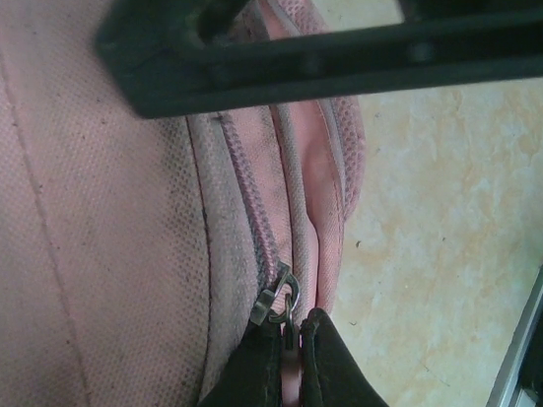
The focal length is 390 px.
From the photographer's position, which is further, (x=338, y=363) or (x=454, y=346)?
(x=454, y=346)

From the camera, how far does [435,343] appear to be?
27.8 cm

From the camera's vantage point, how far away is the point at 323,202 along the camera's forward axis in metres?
0.134

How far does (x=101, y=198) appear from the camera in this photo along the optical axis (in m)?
0.122

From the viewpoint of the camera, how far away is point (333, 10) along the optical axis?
0.283 meters

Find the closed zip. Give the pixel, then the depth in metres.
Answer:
[251,200], 0.110 metres

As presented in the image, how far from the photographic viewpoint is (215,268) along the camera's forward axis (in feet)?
0.334

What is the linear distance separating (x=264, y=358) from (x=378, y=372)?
211 millimetres

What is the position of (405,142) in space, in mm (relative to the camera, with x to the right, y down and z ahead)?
(104, -47, 295)

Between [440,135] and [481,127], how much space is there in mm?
59

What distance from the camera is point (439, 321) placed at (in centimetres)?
28.2

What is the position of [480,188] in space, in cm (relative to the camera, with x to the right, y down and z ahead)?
(18.1, -1.3, 32.8)

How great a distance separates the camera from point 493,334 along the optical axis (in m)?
0.307

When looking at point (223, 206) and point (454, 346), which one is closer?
point (223, 206)

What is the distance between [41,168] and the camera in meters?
0.126

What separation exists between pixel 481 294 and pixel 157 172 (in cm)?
29.3

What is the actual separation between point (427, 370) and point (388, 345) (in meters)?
0.040

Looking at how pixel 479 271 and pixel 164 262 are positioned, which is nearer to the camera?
pixel 164 262
